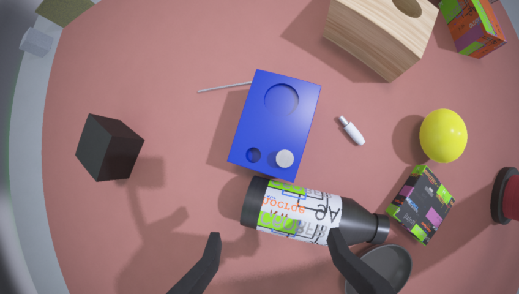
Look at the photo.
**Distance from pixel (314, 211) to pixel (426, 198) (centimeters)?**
13.0

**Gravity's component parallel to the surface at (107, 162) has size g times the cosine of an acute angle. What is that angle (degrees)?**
0

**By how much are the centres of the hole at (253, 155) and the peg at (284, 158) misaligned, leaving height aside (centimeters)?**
2.5

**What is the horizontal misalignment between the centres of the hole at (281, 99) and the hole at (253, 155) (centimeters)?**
4.9

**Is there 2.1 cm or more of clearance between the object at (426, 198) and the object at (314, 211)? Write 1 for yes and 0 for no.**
0

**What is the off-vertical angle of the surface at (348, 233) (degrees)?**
85

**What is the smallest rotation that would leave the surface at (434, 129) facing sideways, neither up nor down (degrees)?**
27

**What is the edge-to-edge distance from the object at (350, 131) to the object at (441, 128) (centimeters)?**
6.4

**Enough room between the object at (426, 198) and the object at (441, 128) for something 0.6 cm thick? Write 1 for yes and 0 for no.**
1

